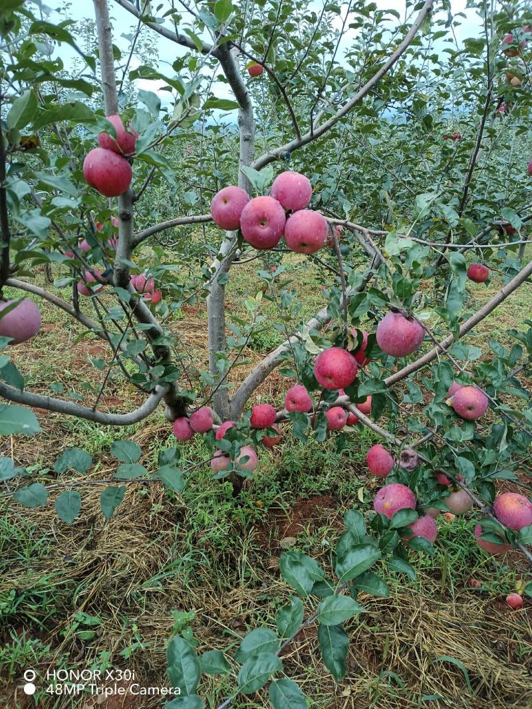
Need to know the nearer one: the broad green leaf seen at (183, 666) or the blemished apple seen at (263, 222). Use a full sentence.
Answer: In the depth comparison of the broad green leaf seen at (183, 666) and the blemished apple seen at (263, 222), the closer one is the broad green leaf.
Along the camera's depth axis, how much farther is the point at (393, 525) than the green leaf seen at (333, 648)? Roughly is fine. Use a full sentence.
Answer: The point at (393, 525) sits deeper in the scene than the green leaf seen at (333, 648), by 16 centimetres.
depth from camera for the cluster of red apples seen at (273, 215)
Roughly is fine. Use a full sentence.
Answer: The distance from the camera to the cluster of red apples seen at (273, 215) comes out to 78 centimetres.
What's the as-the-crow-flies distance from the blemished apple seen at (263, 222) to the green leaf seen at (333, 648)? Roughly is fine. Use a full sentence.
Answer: The straight-line distance between the blemished apple seen at (263, 222) and the green leaf seen at (333, 648) is 58 centimetres.
